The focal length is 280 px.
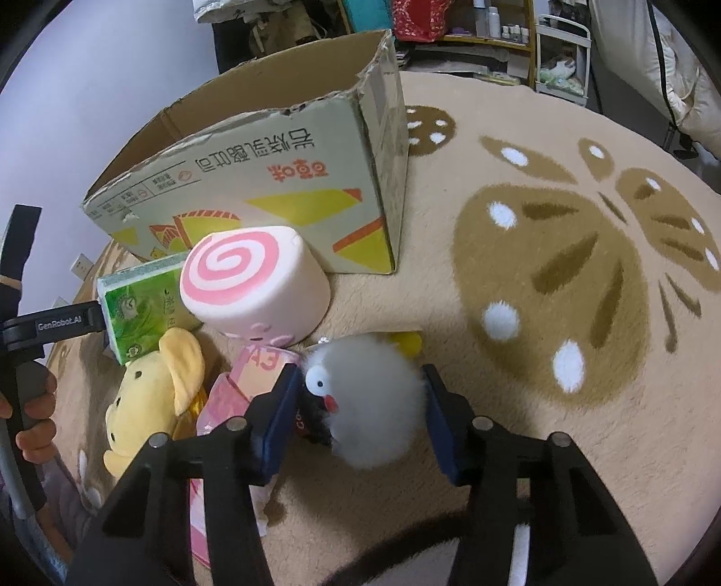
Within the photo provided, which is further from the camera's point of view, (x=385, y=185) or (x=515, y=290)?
(x=515, y=290)

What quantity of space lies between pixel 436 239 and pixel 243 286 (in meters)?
0.12

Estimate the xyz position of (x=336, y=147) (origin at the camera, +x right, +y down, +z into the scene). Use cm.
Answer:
(-0.8, -5.4, 8.9)

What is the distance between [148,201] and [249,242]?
7.5 centimetres

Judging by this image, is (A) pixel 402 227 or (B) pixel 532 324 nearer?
(B) pixel 532 324

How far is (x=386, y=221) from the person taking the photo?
0.409 feet

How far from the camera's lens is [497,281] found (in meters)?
0.15

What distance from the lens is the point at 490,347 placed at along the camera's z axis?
0.13 m

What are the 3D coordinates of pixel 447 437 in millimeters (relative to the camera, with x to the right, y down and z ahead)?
(26, 42, 73)

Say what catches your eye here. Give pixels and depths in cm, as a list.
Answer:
- pink swirl cushion (252,279): 11.9 cm
- fluffy grey-white ball toy (369,396): 9.8 cm
- open cardboard box (270,180): 10.7 cm
- green tissue pack (139,306): 12.5 cm
- yellow plush (153,396): 11.8 cm
- pink packet (239,387): 13.3 cm

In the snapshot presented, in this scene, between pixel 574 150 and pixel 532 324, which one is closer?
pixel 532 324

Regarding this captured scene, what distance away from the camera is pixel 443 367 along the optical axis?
5.23 inches

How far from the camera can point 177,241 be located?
16.3 centimetres

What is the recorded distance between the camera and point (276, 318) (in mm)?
127

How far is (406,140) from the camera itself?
201 mm

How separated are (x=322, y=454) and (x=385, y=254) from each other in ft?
0.36

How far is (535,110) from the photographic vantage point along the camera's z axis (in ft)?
0.80

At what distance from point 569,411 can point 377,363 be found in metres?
0.11
